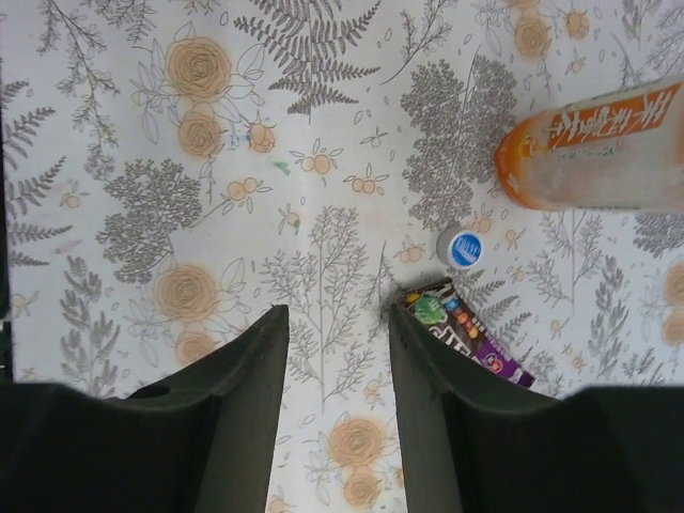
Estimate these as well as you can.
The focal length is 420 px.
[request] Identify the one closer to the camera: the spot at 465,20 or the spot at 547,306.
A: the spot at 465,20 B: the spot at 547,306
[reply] A: the spot at 465,20
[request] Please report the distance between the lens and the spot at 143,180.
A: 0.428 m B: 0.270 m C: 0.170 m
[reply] B: 0.270 m
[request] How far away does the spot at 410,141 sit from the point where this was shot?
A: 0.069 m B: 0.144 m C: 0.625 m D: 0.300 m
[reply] D: 0.300 m
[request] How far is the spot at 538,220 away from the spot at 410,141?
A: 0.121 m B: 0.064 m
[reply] A: 0.121 m
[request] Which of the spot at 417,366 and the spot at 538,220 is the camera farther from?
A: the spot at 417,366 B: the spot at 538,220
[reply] B: the spot at 538,220
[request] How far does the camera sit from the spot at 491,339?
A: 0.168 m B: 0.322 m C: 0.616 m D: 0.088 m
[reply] B: 0.322 m
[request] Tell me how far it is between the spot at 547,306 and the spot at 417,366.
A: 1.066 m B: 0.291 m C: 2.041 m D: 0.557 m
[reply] B: 0.291 m
